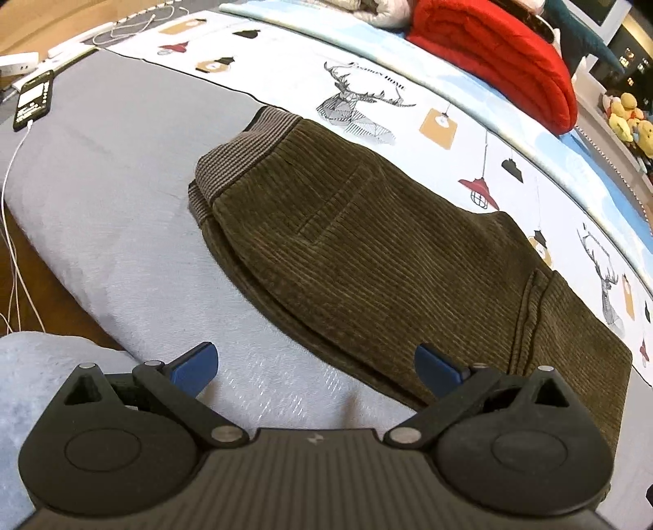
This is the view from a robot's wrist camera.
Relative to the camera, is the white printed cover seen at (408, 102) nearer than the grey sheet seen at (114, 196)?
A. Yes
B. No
B. No
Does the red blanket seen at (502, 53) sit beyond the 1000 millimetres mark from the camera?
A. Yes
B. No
B. No
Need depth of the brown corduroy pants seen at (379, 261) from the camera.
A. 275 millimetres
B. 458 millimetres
A. 275 millimetres
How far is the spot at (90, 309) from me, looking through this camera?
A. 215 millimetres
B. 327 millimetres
A. 215 millimetres
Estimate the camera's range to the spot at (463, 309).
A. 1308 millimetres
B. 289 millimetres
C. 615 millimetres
B. 289 millimetres
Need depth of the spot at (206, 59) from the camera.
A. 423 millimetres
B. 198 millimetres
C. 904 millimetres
A. 423 millimetres
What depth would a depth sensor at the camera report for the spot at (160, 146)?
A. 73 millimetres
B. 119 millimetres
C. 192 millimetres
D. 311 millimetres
D. 311 millimetres
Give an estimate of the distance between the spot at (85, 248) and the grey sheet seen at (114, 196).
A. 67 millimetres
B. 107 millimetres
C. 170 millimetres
A. 67 millimetres
